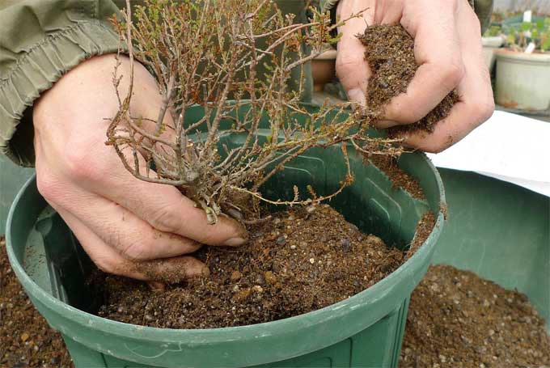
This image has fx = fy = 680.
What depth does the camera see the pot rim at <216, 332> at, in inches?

15.9in

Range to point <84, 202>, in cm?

46.9cm

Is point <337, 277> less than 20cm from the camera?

No

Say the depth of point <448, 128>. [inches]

19.5in

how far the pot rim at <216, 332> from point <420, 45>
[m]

0.244m

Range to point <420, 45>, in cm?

48.2cm

